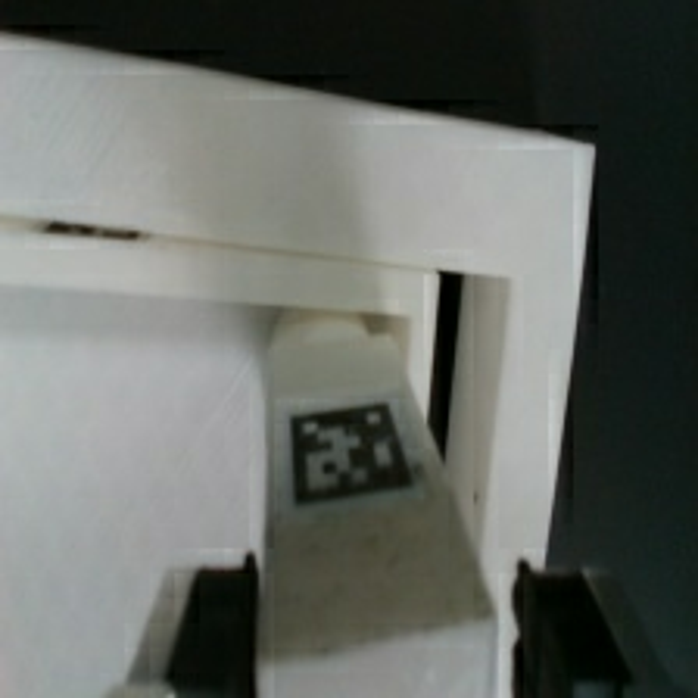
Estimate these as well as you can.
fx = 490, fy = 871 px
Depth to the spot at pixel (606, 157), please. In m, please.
about 0.153 m
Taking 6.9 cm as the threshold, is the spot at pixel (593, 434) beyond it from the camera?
yes
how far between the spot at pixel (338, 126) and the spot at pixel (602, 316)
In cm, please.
about 10.3 cm
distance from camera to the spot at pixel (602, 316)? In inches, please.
about 6.4 in
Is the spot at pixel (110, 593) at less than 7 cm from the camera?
no
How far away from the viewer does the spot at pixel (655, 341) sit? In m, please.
about 0.168 m
